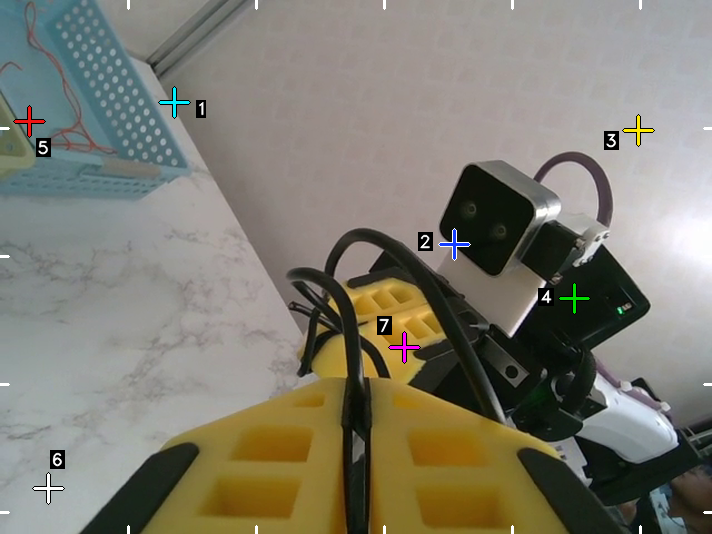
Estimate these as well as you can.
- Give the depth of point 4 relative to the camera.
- The distance from the camera to point 4 is 24.9 centimeters.
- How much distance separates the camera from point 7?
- The range from the camera to point 7 is 16.7 centimeters.
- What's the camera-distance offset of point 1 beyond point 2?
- In this image, point 1 is behind point 2 by roughly 63.2 centimeters.
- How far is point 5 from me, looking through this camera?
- Point 5 sits 46.1 centimeters from the camera.
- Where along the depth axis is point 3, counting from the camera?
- From the viewpoint of this photo, point 3 is 63.7 centimeters away.
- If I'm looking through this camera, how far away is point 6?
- From the lens, point 6 is about 31.1 centimeters away.
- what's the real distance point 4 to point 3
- Taking depth into account, point 4 and point 3 are 53.5 centimeters apart.
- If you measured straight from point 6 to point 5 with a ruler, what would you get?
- From point 6 to point 5 it is 37.3 centimeters.
